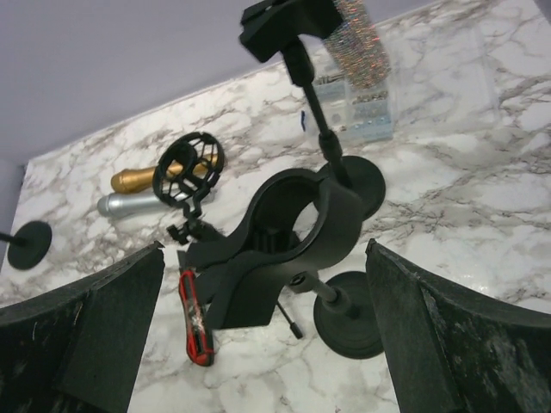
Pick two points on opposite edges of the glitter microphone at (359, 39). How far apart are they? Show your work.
Real span ≈ 3.7 cm
Edges: (330, 54), (376, 32)
Apparent span = √((376 − 330)² + (54 − 32)²) = 51 px
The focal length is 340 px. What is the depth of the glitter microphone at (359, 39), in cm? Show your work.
Distance = focal length × real span ÷ apparent span = 340 × 3.7 ÷ 51 = 24.7 cm
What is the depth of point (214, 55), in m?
0.655
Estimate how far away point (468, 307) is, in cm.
7.8
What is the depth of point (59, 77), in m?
0.657
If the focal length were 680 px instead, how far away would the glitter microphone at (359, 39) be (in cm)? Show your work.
Distance = focal length × real span ÷ apparent span = 680 × 3.7 ÷ 51 = 49.3 cm
